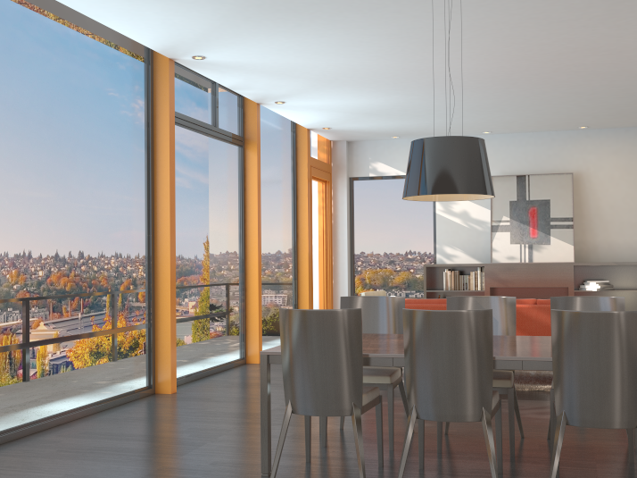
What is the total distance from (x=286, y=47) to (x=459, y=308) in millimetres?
3044

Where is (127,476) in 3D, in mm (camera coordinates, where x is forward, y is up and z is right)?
(4568, -1362, -1097)

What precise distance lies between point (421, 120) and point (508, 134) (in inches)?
75.5

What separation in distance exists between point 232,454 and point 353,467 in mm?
850

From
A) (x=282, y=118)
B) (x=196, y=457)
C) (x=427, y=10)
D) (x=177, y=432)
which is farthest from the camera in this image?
(x=282, y=118)

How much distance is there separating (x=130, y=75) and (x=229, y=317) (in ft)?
10.4

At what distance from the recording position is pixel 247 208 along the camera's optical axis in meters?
9.63

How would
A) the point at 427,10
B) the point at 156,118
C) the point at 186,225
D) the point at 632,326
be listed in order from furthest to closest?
the point at 186,225 > the point at 156,118 > the point at 427,10 > the point at 632,326

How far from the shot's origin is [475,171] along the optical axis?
15.1 feet

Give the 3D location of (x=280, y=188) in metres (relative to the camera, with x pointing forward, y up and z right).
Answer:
(10.95, 0.70, -0.52)

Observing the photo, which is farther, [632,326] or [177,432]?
[177,432]

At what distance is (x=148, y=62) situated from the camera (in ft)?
24.7

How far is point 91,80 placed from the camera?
21.8 feet

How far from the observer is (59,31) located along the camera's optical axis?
6.23 meters

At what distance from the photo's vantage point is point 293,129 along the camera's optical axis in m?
11.5

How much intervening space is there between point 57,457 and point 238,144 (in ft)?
16.9

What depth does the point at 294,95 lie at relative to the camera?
30.2 feet

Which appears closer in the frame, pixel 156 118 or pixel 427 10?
pixel 427 10

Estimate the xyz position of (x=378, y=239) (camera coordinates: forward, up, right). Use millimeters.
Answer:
(12690, -14, 969)

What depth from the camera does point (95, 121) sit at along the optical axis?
6.68 m

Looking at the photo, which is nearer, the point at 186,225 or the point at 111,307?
the point at 111,307

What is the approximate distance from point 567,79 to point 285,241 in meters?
4.47

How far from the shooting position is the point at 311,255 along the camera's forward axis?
11599 millimetres
